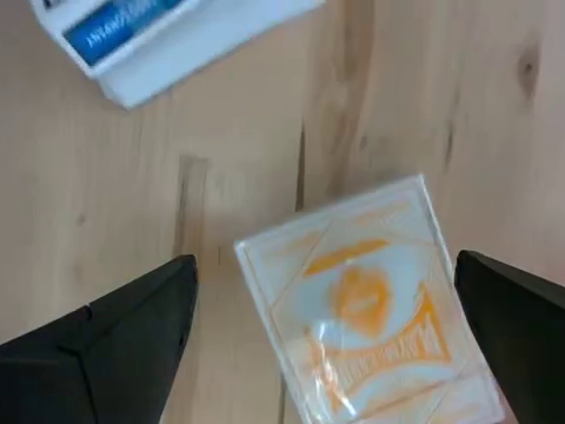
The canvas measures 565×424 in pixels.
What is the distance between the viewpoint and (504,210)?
0.145 m

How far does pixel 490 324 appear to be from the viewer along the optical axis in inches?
3.53

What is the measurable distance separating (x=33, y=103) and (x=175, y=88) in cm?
5.1

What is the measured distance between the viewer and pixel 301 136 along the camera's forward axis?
0.469 feet

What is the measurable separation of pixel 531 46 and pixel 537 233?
72 millimetres

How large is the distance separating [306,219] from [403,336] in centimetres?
5.1

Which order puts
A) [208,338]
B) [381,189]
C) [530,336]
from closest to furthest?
[530,336]
[381,189]
[208,338]

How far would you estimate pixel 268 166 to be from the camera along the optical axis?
0.471 feet

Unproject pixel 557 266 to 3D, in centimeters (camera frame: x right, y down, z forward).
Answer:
(10.9, 2.2, 14.7)

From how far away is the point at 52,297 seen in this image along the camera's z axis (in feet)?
0.479

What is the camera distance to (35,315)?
146 mm

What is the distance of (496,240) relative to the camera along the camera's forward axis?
0.146 m

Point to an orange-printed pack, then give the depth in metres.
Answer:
(366, 299), 0.127 metres

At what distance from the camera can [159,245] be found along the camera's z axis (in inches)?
5.72

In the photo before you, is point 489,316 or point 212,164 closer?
point 489,316

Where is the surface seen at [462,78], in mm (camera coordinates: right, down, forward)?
(68, -50, 142)

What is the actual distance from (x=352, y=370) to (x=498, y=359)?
0.053m
